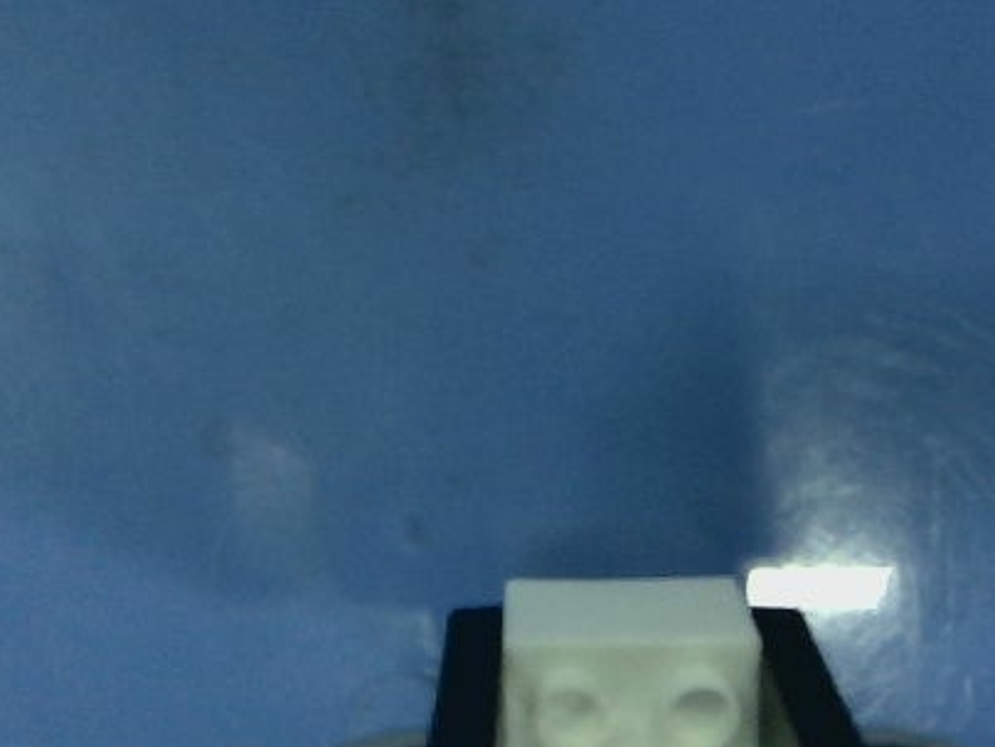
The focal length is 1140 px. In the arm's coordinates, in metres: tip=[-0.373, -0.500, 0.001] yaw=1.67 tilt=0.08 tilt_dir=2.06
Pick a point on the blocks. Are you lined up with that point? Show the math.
Blocks: pixel (629, 701)
Spot straight below the gripper: (636, 668)
Error right in the picture ≈ -0.003 m
Error up in the picture ≈ 0.001 m
Picture right, in the arm's axes = (cos(yaw), sin(yaw)) = (cos(1.67), sin(1.67)) = (-0.099, 0.995)
Picture up, in the arm's axes = (-sin(yaw), cos(yaw)) = (-0.995, -0.099)
Move = error right · picture right + error up · picture up = -0.003 · (-0.099, 0.995) + 0.001 · (-0.995, -0.099) = (-0.001, -0.003) m
New position = tip + move = (-0.373, -0.500) + (-0.001, -0.003) = (-0.374, -0.503) m
Distance to move = √((-0.001)² + (-0.003)²) = 0.003 m
Lined up (within 0.02 m)? 0.003 < 0.02, so yes
